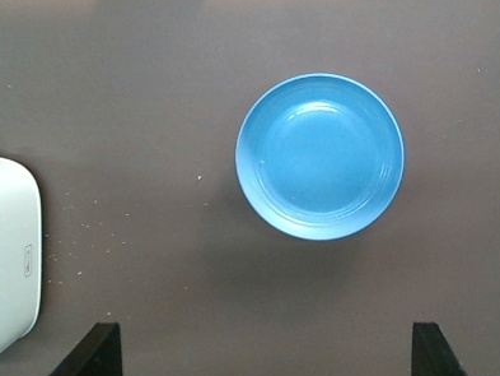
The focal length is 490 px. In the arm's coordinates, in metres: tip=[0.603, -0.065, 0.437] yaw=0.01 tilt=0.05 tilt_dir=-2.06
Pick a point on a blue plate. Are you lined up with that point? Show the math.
Blue plate: pixel (318, 148)
Where the gripper would land: (300, 147)
Gap right in the image ~ 0.022 m
Gap up in the image ~ -0.002 m
Image right, in the arm's axes = (cos(yaw), sin(yaw)) = (cos(0.01), sin(0.01)) = (1.000, 0.010)
Image up, in the arm's axes = (-sin(yaw), cos(yaw)) = (-0.010, 1.000)
Move = gap right * image right + gap up * image up = 0.022 * (1.000, 0.010) + (-0.002) * (-0.010, 1.000) = (0.022, -0.002) m
Goal = tip + move = (0.603, -0.065) + (0.022, -0.002) = (0.625, -0.067) m
Distance to move = sqrt(0.022**2 + (-0.002)**2) = 0.022 m
Lined up (within 0.02 m)? 0.022 >= 0.02, so no
